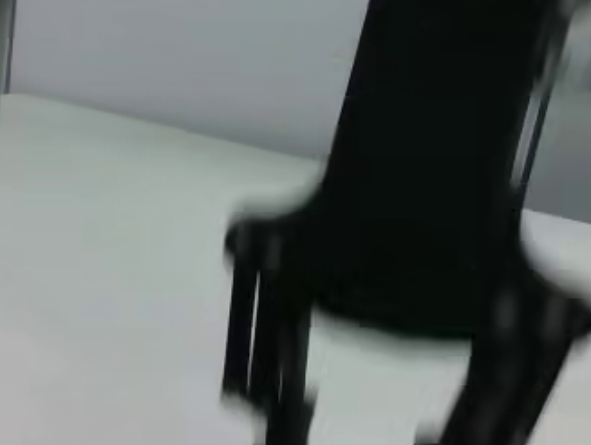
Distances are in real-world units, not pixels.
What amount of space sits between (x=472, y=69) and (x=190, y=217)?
0.420 meters

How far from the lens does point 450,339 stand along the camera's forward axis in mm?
293

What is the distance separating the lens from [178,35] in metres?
0.861

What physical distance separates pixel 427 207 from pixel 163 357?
251 mm

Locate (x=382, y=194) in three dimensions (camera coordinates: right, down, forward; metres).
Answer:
(0.023, -0.007, 0.297)

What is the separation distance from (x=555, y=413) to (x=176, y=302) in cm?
19.1

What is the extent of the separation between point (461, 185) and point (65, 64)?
0.642 metres

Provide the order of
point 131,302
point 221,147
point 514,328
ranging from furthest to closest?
1. point 221,147
2. point 131,302
3. point 514,328

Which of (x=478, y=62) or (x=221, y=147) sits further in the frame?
(x=221, y=147)

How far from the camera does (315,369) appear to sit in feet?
1.748

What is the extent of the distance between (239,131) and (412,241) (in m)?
0.599

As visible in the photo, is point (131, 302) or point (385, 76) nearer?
point (385, 76)

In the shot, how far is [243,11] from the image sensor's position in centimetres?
84.8

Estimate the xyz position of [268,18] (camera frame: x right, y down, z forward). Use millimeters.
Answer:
(-21, -157, 848)

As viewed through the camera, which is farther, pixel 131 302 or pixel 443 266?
pixel 131 302

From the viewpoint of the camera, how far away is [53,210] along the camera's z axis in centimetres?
66.3

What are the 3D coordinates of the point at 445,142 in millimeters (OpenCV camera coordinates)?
(39, -21, 291)

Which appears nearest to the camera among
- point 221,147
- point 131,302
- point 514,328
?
point 514,328

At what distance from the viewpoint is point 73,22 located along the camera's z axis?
2.842 ft

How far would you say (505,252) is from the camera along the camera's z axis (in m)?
0.293

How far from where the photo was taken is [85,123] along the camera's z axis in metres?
0.840

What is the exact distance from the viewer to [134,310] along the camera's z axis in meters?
0.557

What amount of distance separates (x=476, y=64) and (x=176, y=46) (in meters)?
0.601
